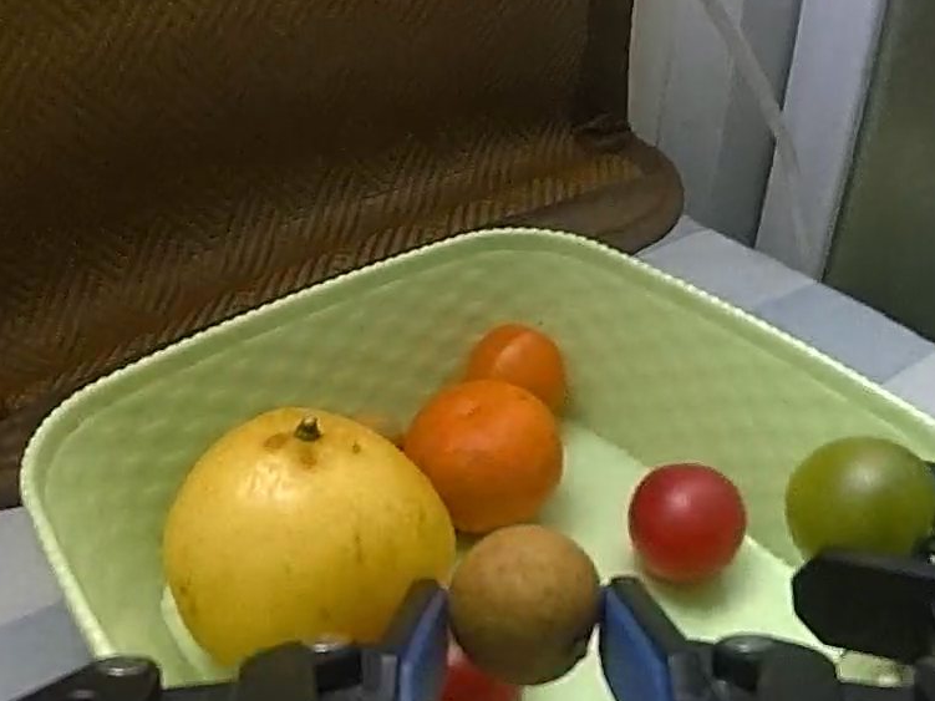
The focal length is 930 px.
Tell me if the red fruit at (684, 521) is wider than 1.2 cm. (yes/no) yes
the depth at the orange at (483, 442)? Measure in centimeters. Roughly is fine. 22 cm
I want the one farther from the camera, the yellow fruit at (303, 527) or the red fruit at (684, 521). the red fruit
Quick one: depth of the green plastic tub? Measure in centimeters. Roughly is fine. 25 cm
